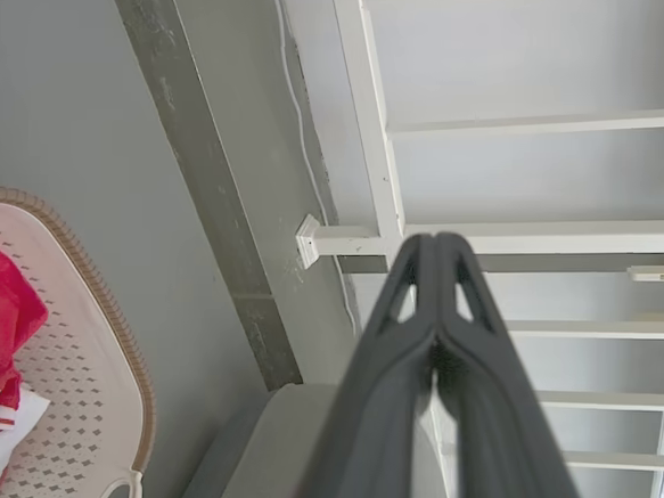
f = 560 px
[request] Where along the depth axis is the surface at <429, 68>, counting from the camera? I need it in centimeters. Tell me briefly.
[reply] 100.5 cm.
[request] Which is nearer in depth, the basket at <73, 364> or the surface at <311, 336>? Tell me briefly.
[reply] The basket at <73, 364> is closest.
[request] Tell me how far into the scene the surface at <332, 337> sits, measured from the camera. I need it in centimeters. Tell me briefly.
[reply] Approximately 115.0 cm.
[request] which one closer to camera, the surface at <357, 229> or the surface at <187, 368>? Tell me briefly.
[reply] The surface at <187, 368>.
